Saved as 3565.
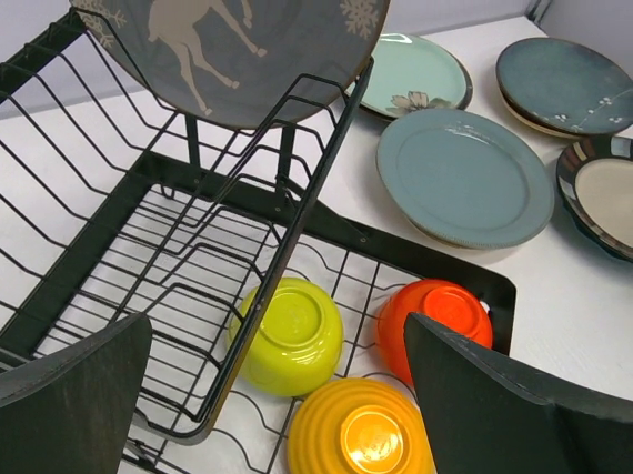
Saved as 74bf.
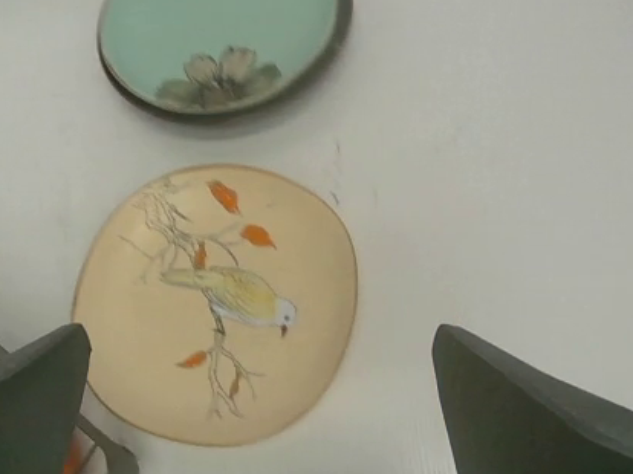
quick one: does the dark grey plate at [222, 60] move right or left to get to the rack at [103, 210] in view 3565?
left
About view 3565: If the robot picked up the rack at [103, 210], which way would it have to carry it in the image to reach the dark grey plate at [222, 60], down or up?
up
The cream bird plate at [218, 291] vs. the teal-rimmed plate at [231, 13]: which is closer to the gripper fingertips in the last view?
cream bird plate
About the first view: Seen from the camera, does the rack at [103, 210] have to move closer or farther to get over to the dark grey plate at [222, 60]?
closer
